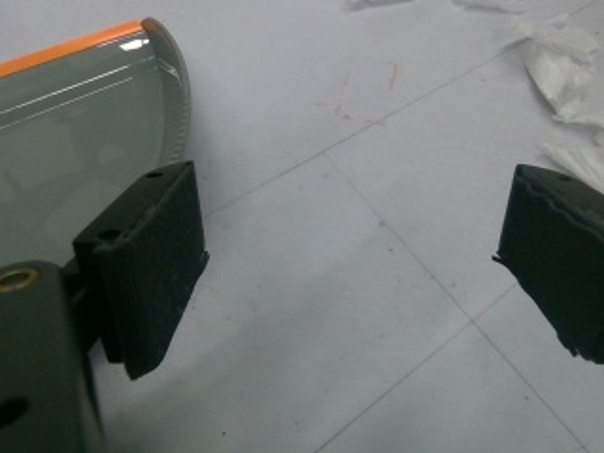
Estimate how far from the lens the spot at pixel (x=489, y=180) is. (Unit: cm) 17.3 centimeters
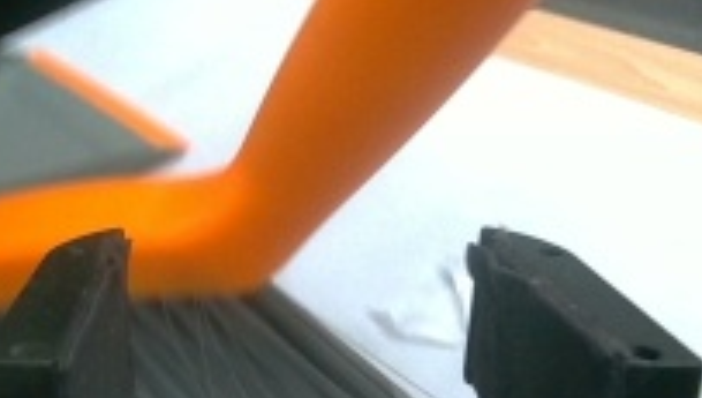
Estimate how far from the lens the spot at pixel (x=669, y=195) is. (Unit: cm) 36.7 centimeters
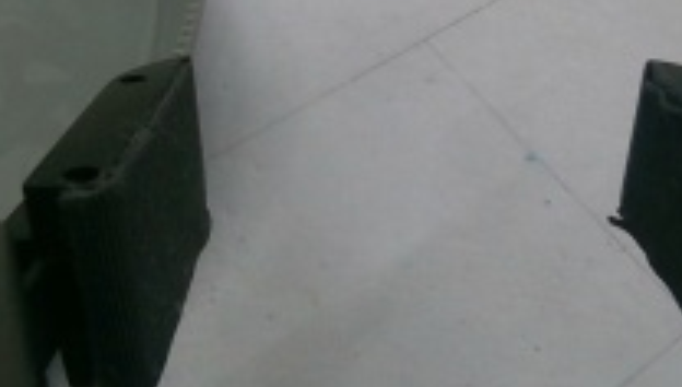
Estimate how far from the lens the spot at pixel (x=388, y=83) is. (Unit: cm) 17.7 centimeters
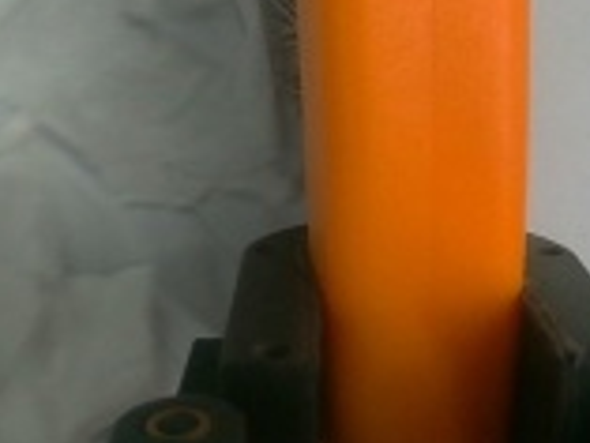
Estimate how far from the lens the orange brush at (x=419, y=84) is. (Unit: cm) 8.1 centimeters
